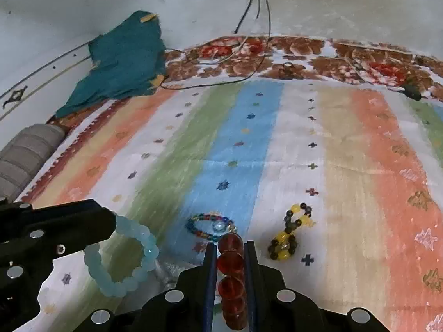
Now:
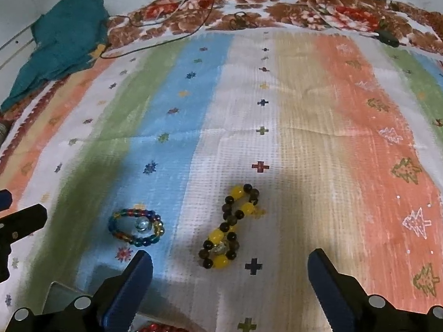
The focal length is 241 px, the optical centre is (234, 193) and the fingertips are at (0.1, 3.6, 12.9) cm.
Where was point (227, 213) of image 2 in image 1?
[288, 222]
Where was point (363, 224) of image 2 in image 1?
[385, 237]
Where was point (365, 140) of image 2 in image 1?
[389, 178]
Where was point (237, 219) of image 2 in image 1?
[296, 226]
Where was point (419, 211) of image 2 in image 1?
[428, 230]
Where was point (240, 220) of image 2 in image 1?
[299, 227]
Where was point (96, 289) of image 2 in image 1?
[178, 275]
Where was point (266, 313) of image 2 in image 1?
[316, 293]
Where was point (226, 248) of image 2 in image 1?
[288, 246]
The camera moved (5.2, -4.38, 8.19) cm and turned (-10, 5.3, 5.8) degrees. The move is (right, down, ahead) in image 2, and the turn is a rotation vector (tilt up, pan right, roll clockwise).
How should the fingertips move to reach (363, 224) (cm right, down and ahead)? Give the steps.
In image 1: (385, 237)
Lens distortion: large, but it has little effect on this depth
With the camera's turn undone = (385, 237) rotated by (10, -5.3, -5.8) degrees = (356, 180)
Shift in y = 180 - 224 = -44 px
Pixels from centre = 180 - 193 = -13 px
Depth = (focal length × move down - pixels from centre × move ahead) / shift = (241 × (-4.38) - (-13) × 8.19) / (-44) = (-1055.58 - (-106.47)) / (-44) = -949.11 / (-44) = 21.6 cm
Right of the camera ≈ 12.9 cm
Down from the camera ≈ 3.2 cm
From the fingertips = (right, down, depth) - fingertips = (12.9, 3.2, 21.6) - (0.1, 3.6, 12.9) = (12.8, -0.4, 8.7) cm
Between the fingers? no
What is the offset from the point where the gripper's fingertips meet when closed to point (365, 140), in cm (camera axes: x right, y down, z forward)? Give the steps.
In image 1: (389, 178)
Lens distortion: large, but it has little effect on this depth
With the camera's turn undone = (389, 178) rotated by (10, -5.3, -5.8) degrees = (359, 123)
Shift in y = 123 - 140 = -17 px
Pixels from centre = 123 - 193 = -70 px
Depth = (focal length × move down - pixels from centre × move ahead) / shift = (241 × (-4.38) - (-70) × 8.19) / (-17) = (-1055.58 - (-573.3)) / (-17) = -482.28 / (-17) = 28.4 cm
Right of the camera ≈ 17.7 cm
Down from the camera ≈ -7.1 cm
From the fingertips = (right, down, depth) - fingertips = (17.7, -7.1, 28.4) - (0.1, 3.6, 12.9) = (17.6, -10.7, 15.5) cm
Between the fingers? no
